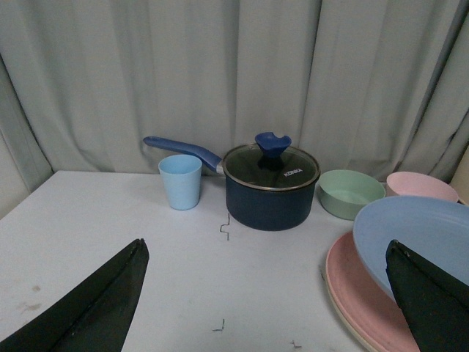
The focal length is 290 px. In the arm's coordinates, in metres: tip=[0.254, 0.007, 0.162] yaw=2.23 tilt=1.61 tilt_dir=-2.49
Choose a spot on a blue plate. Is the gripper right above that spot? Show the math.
Blue plate: at (421, 232)
Going straight down, the gripper lands: below the picture
Gap right in the picture: about 0.270 m
Gap up in the picture: about 0.254 m
Picture right, in the arm's axes = (cos(yaw), sin(yaw)) = (cos(2.23), sin(2.23)) = (-0.612, 0.790)
Picture up, in the arm's axes = (-sin(yaw), cos(yaw)) = (-0.790, -0.612)
Move = gap right * picture right + gap up * picture up = 0.270 * (-0.612, 0.790) + 0.254 * (-0.790, -0.612) = (-0.366, 0.058) m
New position = tip + move = (0.254, 0.007) + (-0.366, 0.058) = (-0.112, 0.065) m
Distance to move = sqrt((-0.366)^2 + 0.058^2) = 0.371 m
Lined up (within 0.02 m)? 0.371 >= 0.02, so no
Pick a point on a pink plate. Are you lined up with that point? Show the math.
Pink plate: at (350, 286)
Going straight down, the gripper lands: below the picture
Gap right in the picture: about 0.155 m
Gap up in the picture: about 0.195 m
Picture right, in the arm's axes = (cos(yaw), sin(yaw)) = (cos(2.23), sin(2.23)) = (-0.612, 0.790)
Picture up, in the arm's axes = (-sin(yaw), cos(yaw)) = (-0.790, -0.612)
Move = gap right * picture right + gap up * picture up = 0.155 * (-0.612, 0.790) + 0.195 * (-0.790, -0.612) = (-0.249, 0.003) m
New position = tip + move = (0.254, 0.007) + (-0.249, 0.003) = (0.005, 0.010) m
Distance to move = sqrt((-0.249)^2 + 0.003^2) = 0.249 m
Lined up (within 0.02 m)? 0.249 >= 0.02, so no
